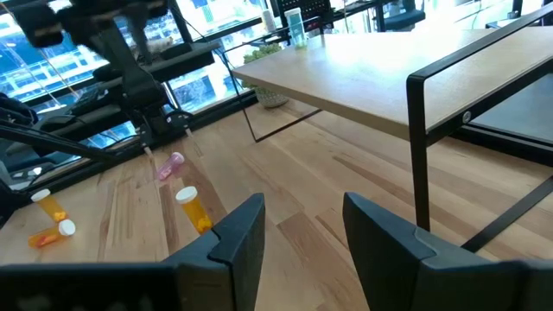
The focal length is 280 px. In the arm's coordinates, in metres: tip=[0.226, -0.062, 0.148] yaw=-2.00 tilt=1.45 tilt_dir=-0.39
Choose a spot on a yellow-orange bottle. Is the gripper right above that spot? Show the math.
Yellow-orange bottle: at (187, 197)
Spot straight below the gripper: below the image
Gap right in the image ~ -0.160 m
Gap up in the image ~ 0.189 m
Image right, in the arm's axes = (cos(yaw), sin(yaw)) = (cos(-2.00), sin(-2.00)) = (-0.416, -0.909)
Image up, in the arm's axes = (-sin(yaw), cos(yaw)) = (0.909, -0.416)
Move = gap right * image right + gap up * image up = -0.160 * (-0.416, -0.909) + 0.189 * (0.909, -0.416) = (0.238, 0.067) m
Target = tip + move = (0.226, -0.062) + (0.238, 0.067) = (0.464, 0.005) m
Length of the move = sqrt(0.238**2 + 0.067**2) = 0.247 m
Lined up (within 0.02 m)? 0.247 >= 0.02, so no
